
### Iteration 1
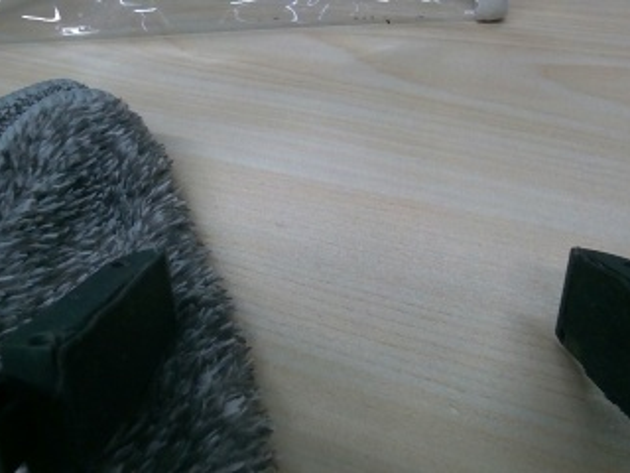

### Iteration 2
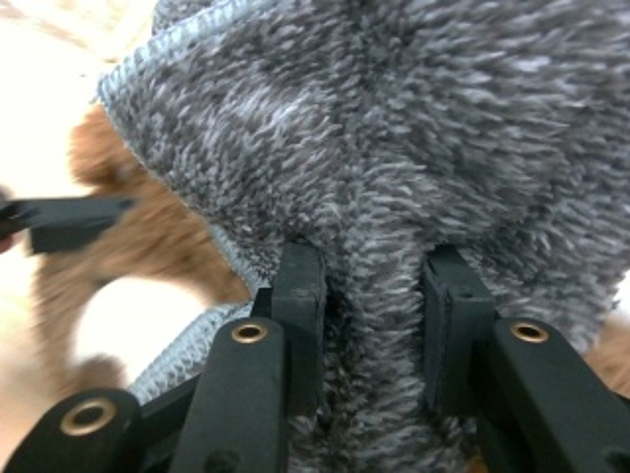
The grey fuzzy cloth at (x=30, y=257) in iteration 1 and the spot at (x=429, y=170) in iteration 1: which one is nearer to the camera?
Comparing how far the grey fuzzy cloth at (x=30, y=257) in iteration 1 and the spot at (x=429, y=170) in iteration 1 are from the camera, the nearer is the grey fuzzy cloth at (x=30, y=257) in iteration 1.
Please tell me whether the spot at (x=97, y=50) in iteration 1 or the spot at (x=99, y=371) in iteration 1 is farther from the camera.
Between the spot at (x=97, y=50) in iteration 1 and the spot at (x=99, y=371) in iteration 1, the more distant from the lens is the spot at (x=97, y=50) in iteration 1.

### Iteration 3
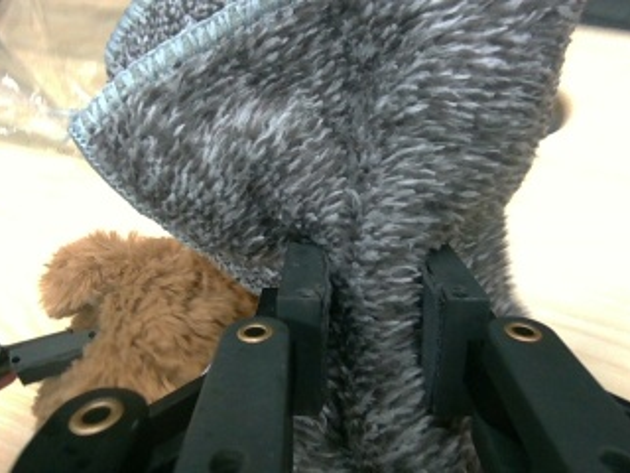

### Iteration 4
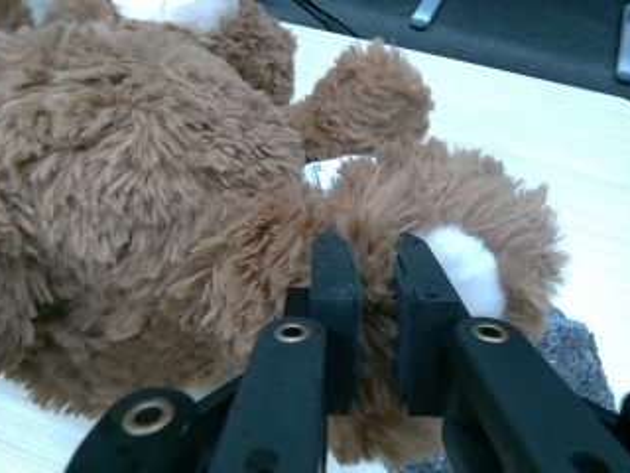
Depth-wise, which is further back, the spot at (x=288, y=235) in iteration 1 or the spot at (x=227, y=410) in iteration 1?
Comparing the spot at (x=227, y=410) in iteration 1 and the spot at (x=288, y=235) in iteration 1, the more distant object is the spot at (x=288, y=235) in iteration 1.
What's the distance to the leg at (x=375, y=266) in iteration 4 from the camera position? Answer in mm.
Measured from the camera, the leg at (x=375, y=266) in iteration 4 is 97mm away.
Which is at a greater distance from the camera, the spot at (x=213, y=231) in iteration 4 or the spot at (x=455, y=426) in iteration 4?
Between the spot at (x=213, y=231) in iteration 4 and the spot at (x=455, y=426) in iteration 4, the object deeper in the scene is the spot at (x=213, y=231) in iteration 4.
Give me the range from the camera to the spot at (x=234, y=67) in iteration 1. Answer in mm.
The range from the camera to the spot at (x=234, y=67) in iteration 1 is 166mm.
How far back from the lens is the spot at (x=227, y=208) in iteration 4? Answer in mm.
The scene depth at the spot at (x=227, y=208) in iteration 4 is 127mm.
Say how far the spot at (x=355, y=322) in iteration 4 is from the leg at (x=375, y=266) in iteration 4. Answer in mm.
The vector from the spot at (x=355, y=322) in iteration 4 to the leg at (x=375, y=266) in iteration 4 has a length of 22mm.
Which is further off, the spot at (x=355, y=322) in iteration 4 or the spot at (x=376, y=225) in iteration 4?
Of the spot at (x=355, y=322) in iteration 4 and the spot at (x=376, y=225) in iteration 4, the camera is farther from the spot at (x=376, y=225) in iteration 4.
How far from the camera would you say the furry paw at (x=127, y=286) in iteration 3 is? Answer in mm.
Along the camera's viewing axis, the furry paw at (x=127, y=286) in iteration 3 is 171mm out.
